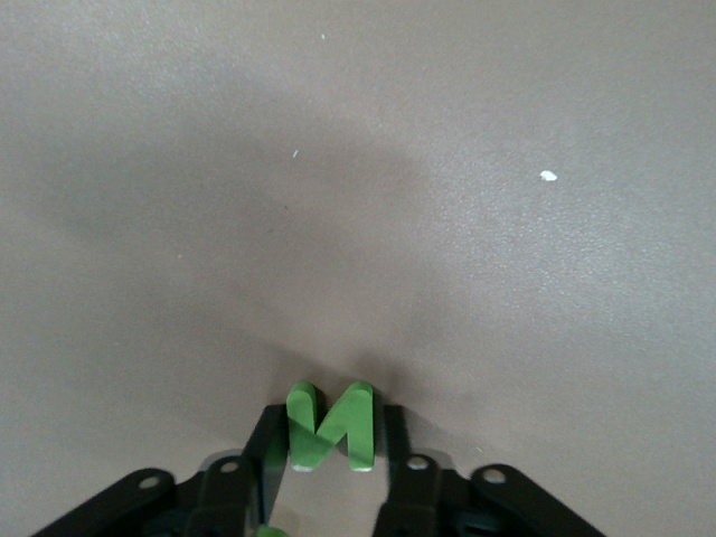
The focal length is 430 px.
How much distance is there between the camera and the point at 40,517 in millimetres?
164

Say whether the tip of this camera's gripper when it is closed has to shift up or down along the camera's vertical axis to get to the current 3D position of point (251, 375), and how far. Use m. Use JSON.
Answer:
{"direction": "up", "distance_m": 0.023}

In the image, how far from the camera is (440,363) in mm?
151

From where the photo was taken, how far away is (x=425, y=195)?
0.14 meters

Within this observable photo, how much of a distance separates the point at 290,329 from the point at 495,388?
2.94 inches

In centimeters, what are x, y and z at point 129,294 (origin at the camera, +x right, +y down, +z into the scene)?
(-8.0, 0.8, 14.8)

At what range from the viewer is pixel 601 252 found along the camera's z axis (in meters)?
0.14

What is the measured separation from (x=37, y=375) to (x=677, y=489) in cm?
23.6

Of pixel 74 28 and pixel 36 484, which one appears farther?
pixel 36 484

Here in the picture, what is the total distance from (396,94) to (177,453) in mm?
148

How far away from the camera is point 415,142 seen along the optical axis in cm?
13.8

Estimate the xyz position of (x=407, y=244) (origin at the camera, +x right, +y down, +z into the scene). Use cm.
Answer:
(1.6, -0.9, 14.4)

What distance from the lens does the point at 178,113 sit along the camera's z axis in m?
0.14

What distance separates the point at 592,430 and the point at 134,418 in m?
0.17

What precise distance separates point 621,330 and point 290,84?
0.14 meters

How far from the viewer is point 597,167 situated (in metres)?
0.14

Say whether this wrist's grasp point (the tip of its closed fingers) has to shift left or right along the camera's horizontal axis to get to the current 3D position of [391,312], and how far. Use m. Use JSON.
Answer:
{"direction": "right", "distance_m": 0.021}

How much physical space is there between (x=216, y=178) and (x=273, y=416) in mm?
82

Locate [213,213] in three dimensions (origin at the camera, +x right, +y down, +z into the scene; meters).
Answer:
(-0.049, -0.019, 0.143)

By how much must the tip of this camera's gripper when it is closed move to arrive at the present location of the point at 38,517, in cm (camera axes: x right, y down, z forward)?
(-11.2, 3.4, 0.0)

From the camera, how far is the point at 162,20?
5.24 inches

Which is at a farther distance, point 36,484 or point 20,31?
point 36,484

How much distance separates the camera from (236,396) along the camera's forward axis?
0.15 meters

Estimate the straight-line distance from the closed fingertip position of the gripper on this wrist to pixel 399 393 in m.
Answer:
0.03
